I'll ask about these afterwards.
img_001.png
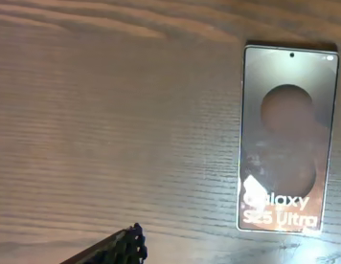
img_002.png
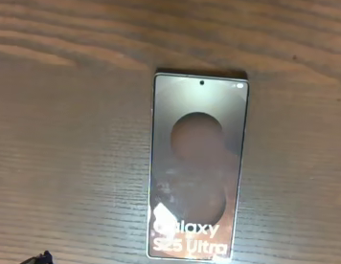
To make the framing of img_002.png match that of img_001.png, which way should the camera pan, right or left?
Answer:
left
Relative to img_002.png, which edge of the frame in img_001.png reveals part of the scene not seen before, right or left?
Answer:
left
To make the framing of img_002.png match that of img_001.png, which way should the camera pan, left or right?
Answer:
left
